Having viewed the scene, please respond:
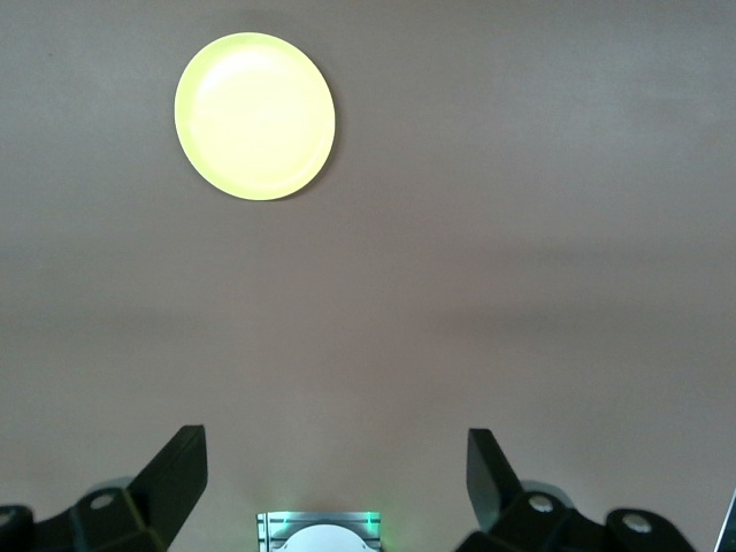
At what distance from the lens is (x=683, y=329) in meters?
0.630

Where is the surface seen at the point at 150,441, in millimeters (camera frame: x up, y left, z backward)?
(-242, 328, -656)

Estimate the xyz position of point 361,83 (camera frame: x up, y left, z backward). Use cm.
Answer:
(22.9, 1.1, -52.2)

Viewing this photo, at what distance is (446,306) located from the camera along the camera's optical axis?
608 millimetres

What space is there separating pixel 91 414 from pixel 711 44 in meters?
0.944

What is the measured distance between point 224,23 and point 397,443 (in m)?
0.600

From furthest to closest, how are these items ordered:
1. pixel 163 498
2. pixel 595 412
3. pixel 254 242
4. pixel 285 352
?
pixel 595 412, pixel 285 352, pixel 254 242, pixel 163 498

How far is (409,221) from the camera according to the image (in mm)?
572

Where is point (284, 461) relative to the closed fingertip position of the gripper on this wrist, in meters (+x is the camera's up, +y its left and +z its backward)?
(-0.220, 0.120, -0.510)

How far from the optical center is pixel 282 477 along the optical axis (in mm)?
682

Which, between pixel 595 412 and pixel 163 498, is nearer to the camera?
pixel 163 498

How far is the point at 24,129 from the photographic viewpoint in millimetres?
524

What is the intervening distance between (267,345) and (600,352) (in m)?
0.475

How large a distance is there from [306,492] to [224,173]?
0.493 metres

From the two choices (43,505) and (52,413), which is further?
(43,505)

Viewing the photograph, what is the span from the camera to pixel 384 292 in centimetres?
60.0

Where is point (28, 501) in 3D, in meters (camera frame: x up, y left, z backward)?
(-0.345, 0.527, -0.679)

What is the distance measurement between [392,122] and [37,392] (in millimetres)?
617

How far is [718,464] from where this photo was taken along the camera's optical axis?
0.700 metres

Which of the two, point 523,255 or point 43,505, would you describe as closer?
point 523,255

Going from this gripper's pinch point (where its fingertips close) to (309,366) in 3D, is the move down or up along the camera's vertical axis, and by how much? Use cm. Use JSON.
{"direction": "down", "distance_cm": 6.5}

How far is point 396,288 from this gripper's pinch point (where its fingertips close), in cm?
43.9

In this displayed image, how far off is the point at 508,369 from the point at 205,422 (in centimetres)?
44.9

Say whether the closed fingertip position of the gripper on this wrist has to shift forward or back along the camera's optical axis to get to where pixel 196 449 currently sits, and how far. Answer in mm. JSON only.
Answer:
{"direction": "back", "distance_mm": 22}

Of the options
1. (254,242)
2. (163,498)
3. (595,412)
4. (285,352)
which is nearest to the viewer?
(163,498)

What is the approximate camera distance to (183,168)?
54.4cm

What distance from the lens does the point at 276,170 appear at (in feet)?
1.784
